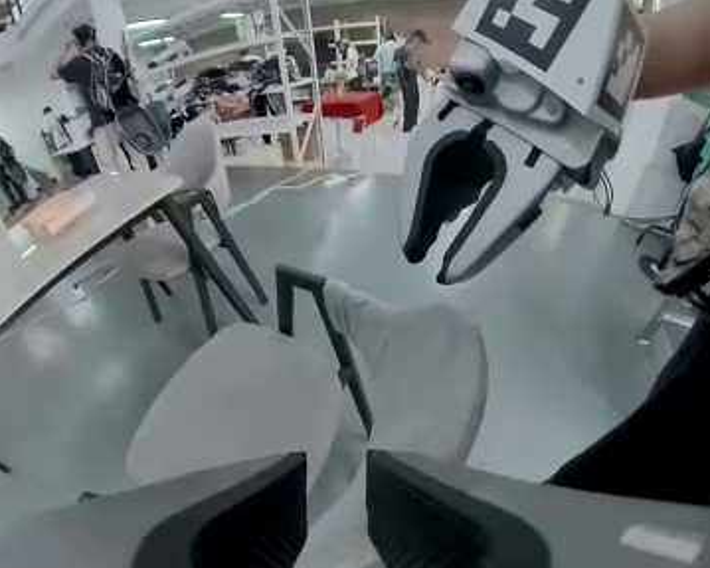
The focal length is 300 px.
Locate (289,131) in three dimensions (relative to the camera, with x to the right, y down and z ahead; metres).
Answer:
(-0.578, -1.405, 2.542)

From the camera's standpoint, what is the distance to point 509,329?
1195mm

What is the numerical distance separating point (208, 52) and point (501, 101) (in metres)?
3.157

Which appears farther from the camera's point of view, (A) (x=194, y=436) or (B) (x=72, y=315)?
(B) (x=72, y=315)

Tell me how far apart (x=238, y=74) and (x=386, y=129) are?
6.985ft

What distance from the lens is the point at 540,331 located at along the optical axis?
117.6 cm

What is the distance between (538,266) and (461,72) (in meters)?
1.659

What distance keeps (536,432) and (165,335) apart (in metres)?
1.579

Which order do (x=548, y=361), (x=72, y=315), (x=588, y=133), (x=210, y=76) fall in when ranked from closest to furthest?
1. (x=588, y=133)
2. (x=548, y=361)
3. (x=72, y=315)
4. (x=210, y=76)

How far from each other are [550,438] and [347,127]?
4.039 m

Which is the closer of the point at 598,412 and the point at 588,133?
the point at 588,133

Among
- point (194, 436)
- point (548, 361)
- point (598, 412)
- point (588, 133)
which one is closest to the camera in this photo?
point (588, 133)

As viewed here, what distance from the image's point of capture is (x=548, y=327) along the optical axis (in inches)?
46.71

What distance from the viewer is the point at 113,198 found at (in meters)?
0.636

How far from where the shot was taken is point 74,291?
4.924 feet

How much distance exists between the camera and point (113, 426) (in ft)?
2.879

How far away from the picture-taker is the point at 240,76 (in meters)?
2.335

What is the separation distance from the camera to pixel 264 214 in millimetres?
2044

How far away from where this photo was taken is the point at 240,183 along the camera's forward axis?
254.2 centimetres

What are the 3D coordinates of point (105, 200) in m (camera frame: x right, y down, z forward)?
(-0.659, -0.237, 0.634)

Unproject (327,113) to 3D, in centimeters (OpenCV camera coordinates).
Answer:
(-26.8, -178.4, 289.4)

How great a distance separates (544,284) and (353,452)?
1.236m

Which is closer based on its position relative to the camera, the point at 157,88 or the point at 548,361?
the point at 548,361
